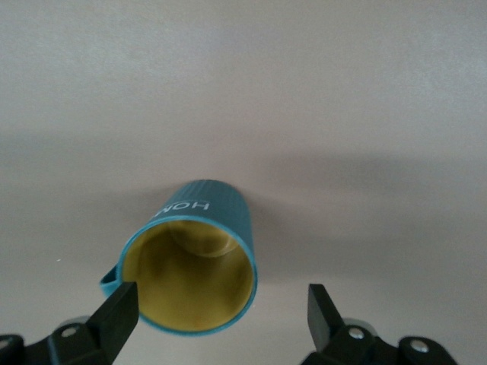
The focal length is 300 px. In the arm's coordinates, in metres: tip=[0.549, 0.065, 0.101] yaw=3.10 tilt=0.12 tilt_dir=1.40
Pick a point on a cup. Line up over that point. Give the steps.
Cup: at (193, 261)
Going straight down, the gripper lands at: (234, 222)
Error right in the picture ≈ -0.036 m
Error up in the picture ≈ -0.032 m
Picture right, in the arm's axes = (cos(yaw), sin(yaw)) = (cos(3.10), sin(3.10)) = (-0.999, 0.042)
Picture up, in the arm's axes = (-sin(yaw), cos(yaw)) = (-0.042, -0.999)
Move = error right * picture right + error up * picture up = -0.036 * (-0.999, 0.042) + (-0.032) * (-0.042, -0.999) = (0.037, 0.030) m
New position = tip + move = (0.549, 0.065) + (0.037, 0.030) = (0.586, 0.095) m
Distance to move = sqrt(0.037^2 + 0.030^2) = 0.048 m
Lined up already (within 0.02 m)? 0.048 >= 0.02, so no
